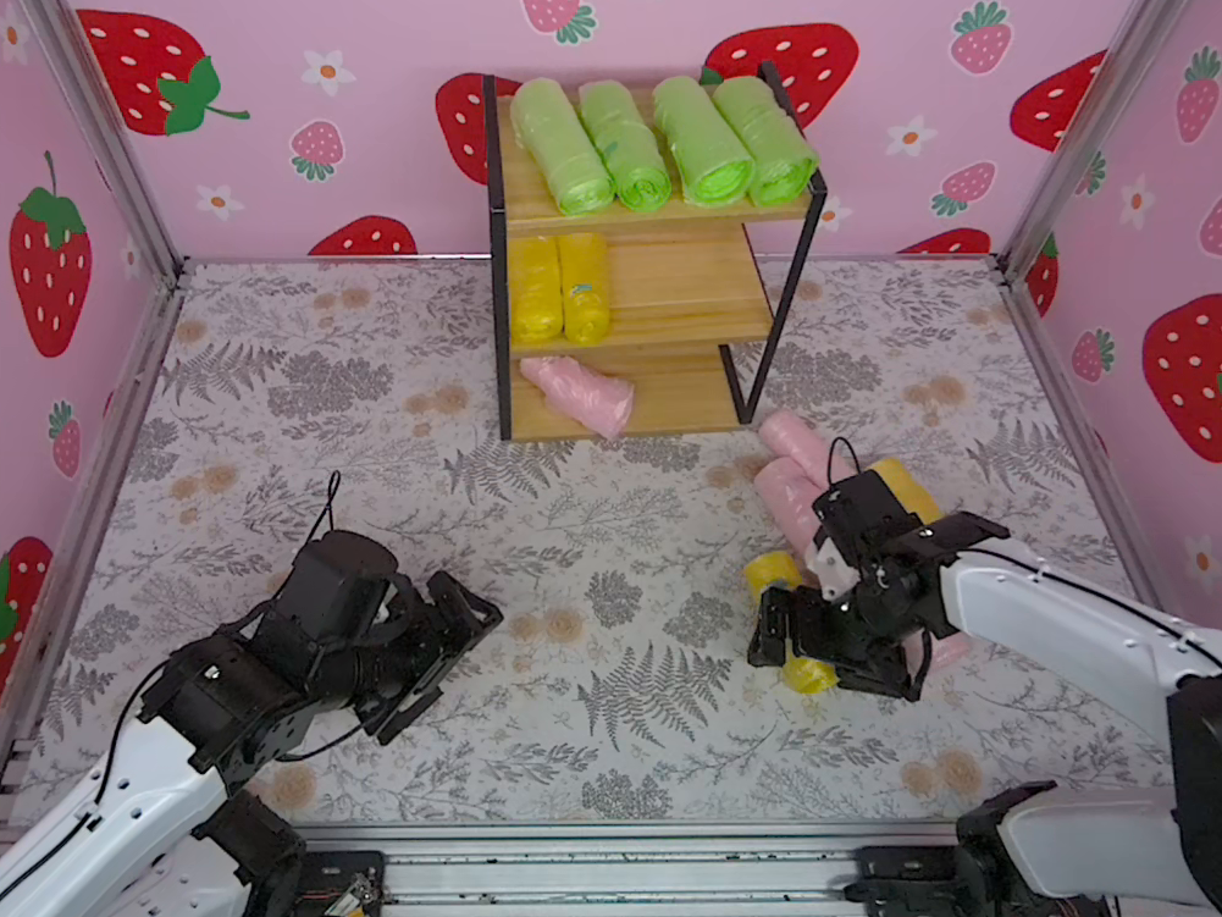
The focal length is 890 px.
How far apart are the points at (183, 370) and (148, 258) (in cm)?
20.7
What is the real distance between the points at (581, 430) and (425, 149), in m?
0.41
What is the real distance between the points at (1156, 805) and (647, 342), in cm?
54.8
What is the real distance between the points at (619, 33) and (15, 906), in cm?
92.0
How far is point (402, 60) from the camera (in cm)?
104.5
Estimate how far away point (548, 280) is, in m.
0.93
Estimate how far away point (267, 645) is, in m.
0.59
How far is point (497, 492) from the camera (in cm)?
100.9
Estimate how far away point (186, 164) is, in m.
1.12
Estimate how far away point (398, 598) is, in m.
0.70
